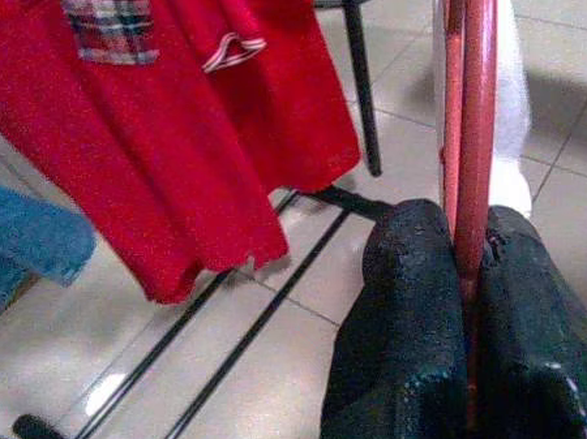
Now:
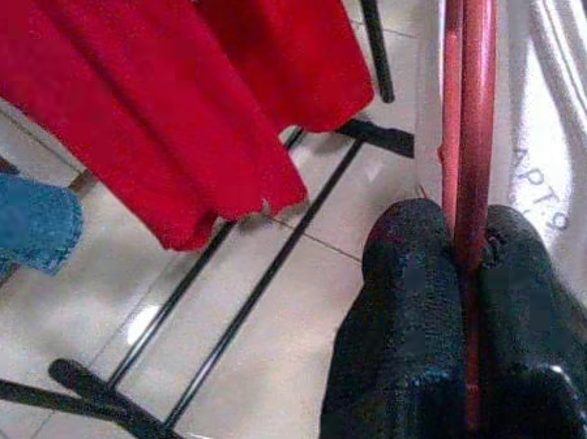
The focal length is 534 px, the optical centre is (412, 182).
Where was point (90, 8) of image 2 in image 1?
[115, 74]
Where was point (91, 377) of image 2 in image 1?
[57, 435]
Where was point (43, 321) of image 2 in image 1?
[15, 374]
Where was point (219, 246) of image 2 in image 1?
[202, 305]
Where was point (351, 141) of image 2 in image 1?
[338, 211]
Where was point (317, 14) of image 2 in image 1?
[316, 91]
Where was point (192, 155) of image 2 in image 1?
[189, 212]
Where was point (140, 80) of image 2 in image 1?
[150, 139]
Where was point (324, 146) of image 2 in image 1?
[312, 215]
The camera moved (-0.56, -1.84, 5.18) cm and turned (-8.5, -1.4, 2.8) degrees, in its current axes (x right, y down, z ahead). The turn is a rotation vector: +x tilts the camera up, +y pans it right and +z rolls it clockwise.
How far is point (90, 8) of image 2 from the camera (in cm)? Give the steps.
In image 1: (115, 74)
Lens distortion: small
Without the rotation = (115, 74) rotated by (8.5, 1.4, -2.8) degrees = (113, 6)
Disparity in x = 113 - 90 = 23 px
Pixels from centre = 113 - 412 = -299 px
Depth = (focal length · move right - pixels from centre · move ahead) / disparity = (534 · (-0.56) - (-299) · 5.18) / 23 = (-299.04 - (-1548.82)) / 23 = 1249.78 / 23 = 54.3 cm
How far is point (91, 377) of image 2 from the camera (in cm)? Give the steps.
In image 1: (57, 435)
Lens distortion: small
Without the rotation = (57, 435) rotated by (8.5, 1.4, -2.8) degrees = (105, 356)
Disparity in y = 356 - 377 = -21 px
Pixels from centre = 356 - 182 = 174 px
Depth = (focal length · move down - pixels from centre · move ahead) / disparity = (534 · (-1.84) - 174 · 5.18) / (-21) = (-982.56 - 901.32) / (-21) = -1883.88 / (-21) = 89.7 cm
